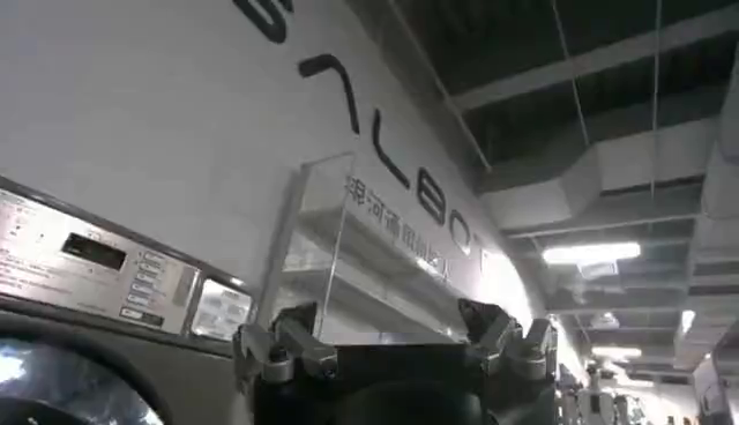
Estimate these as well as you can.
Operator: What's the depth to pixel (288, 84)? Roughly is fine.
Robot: 218 cm
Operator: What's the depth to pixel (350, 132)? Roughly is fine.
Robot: 266 cm
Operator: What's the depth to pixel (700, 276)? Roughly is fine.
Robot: 583 cm
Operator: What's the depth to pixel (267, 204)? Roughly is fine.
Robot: 192 cm
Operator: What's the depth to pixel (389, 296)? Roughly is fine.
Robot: 273 cm
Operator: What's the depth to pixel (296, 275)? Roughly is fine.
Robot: 179 cm
